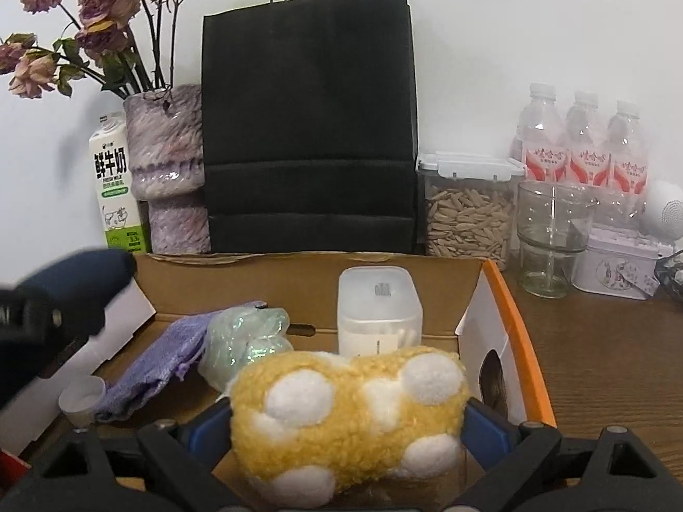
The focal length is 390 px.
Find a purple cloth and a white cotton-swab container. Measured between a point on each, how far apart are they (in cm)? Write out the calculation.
Purple cloth: at (157, 363), depth ≈ 23.7 cm
White cotton-swab container: at (379, 311), depth ≈ 18.8 cm
Difference across the image ≈ 14.8 cm
Depth difference = 23.7 - 18.8 = 4.9 cm
Straight-line distance = sqrt(difference across the image^2 + depth difference^2) = sqrt(14.8^2 + 4.9^2) = 15.6 cm
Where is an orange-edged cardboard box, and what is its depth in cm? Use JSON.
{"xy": [521, 331], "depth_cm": 17.9}
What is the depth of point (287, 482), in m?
0.111
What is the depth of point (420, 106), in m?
0.447
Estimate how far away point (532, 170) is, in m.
0.388
